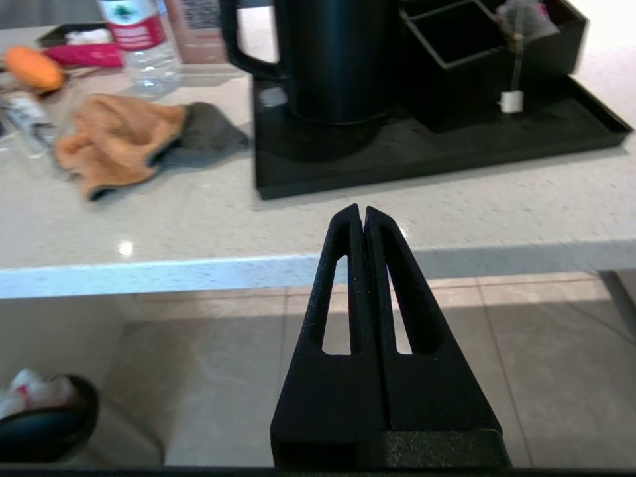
Let me check the distance from the surface at 65,177 to the surface at 551,413. (in millimeters) Reply in plain English. Answer: I'd say 1132 millimetres.
Say the depth of the surface at 123,211. (in millimeters) Reply in plain English. Answer: It's roughly 407 millimetres from the lens.
Say the depth of the surface at 519,103. (in millimeters) Reply in plain English. Answer: 448 millimetres, roughly.
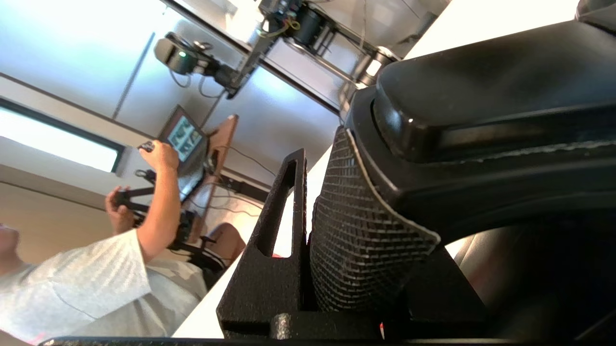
Let me check the distance from the surface at 173,18 to the surface at 39,299. (in millimeters) Reply in plain English. Answer: I'd say 1101 millimetres.
Say the depth of the surface at 39,330. (in millimeters) Reply in plain English. Answer: It's roughly 731 millimetres from the lens.
Say the depth of the surface at 37,168. (in millimeters) Reply in plain English. Answer: 2650 millimetres, roughly.
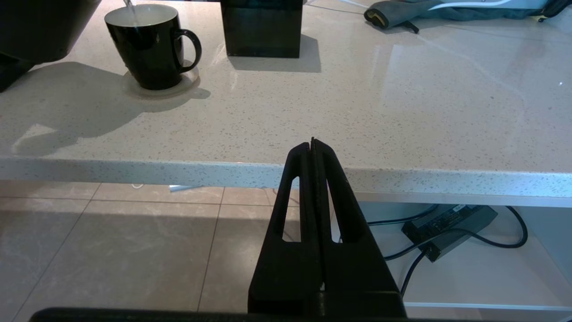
Let me check the distance from the surface at 181,264 to the surface at 427,76. (in millimeters) Reply in plain English. Answer: I'd say 1052 millimetres.
Say the depth of the surface at 427,76. (in millimeters) Reply in plain English. Answer: It's roughly 467 millimetres from the lens.
Say the depth of the surface at 464,156. (in millimeters) Reply in plain English. Answer: 333 millimetres, roughly.
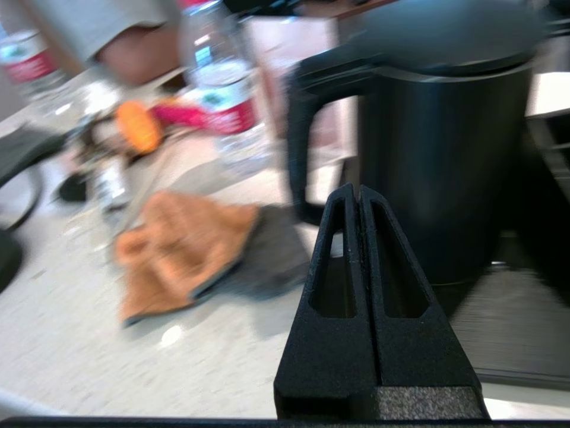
Let me check the distance from the surface at 444,251 to the surface at 545,403. (in millimeters) Reply in plain English. Answer: I'd say 121 millimetres.
Say the depth of the surface at 526,255. (in millimeters) Reply in plain English. Answer: It's roughly 313 millimetres from the lens.
Say the depth of the surface at 29,133. (in millimeters) Reply in plain English. Answer: 656 millimetres, roughly.
